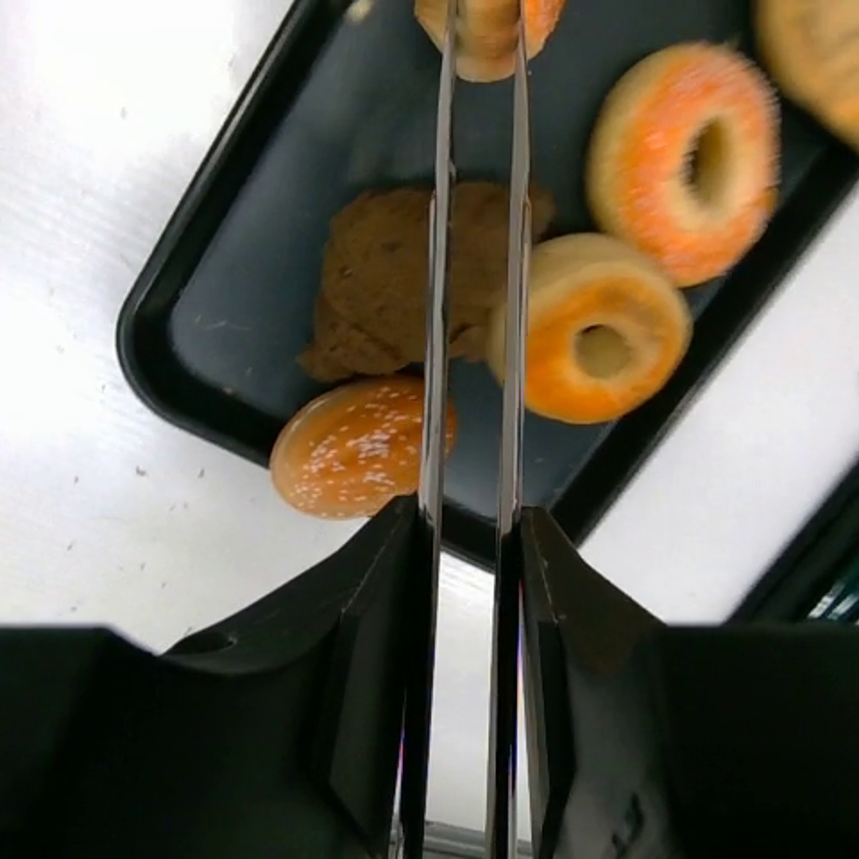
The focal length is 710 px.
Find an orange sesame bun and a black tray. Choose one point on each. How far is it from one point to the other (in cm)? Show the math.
Orange sesame bun: pixel (346, 455), depth ~ 28.0 cm
Black tray: pixel (330, 120), depth ~ 27.7 cm
Difference in the image plane ~ 13.3 cm
Depth difference = 28.0 - 27.7 = 0.3 cm
Total distance = sqrt(difference in the image plane**2 + depth difference**2) = sqrt(13.3**2 + 0.3**2) = 13.3 cm
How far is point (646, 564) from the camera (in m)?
0.419
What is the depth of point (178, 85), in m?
0.260
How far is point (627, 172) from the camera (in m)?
0.288
